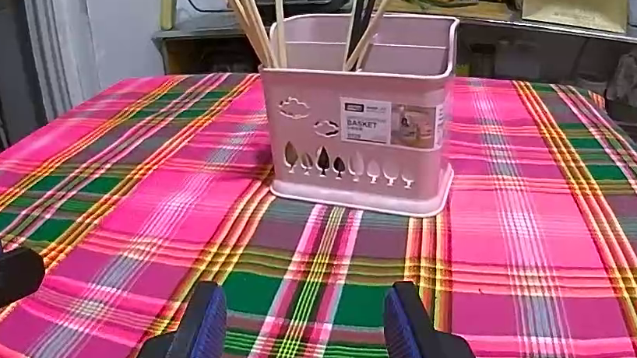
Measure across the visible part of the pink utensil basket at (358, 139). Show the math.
Physical size ≈ 13.9 cm
Edge pixels: (267, 109), (449, 116)
Size in the image = sqrt((449 - 267)^2 + (116 - 109)^2) = 182 px
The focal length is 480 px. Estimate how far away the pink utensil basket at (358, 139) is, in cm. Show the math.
Distance from the camera = focal length * physical size / size in the image = 480 * 13.9 / 182 = 36.7 cm
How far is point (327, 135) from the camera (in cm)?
36.2
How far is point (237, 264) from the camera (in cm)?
31.6
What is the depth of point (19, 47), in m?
1.623
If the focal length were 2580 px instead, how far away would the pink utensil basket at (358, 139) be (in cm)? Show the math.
Distance from the camera = focal length * physical size / size in the image = 2580 * 13.9 / 182 = 197.0 cm
